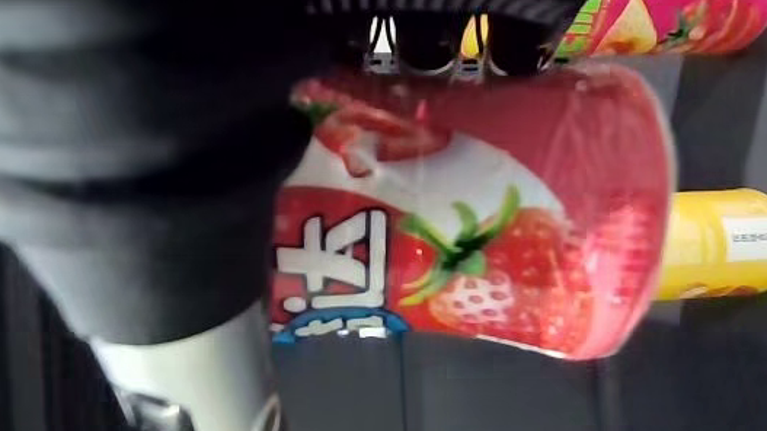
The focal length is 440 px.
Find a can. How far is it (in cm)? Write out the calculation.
Position in the image: (729, 238)
Opposite edges: (720, 191), (727, 294)
Apparent size = √((727 − 720)² + (294 − 191)²) = 103 px
Physical size ≈ 6.7 cm
Distance = focal length × physical size ÷ apparent size = 440 × 6.7 ÷ 103 = 28.6 cm
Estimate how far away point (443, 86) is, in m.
0.085
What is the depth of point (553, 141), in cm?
8.1
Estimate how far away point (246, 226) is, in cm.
6.2
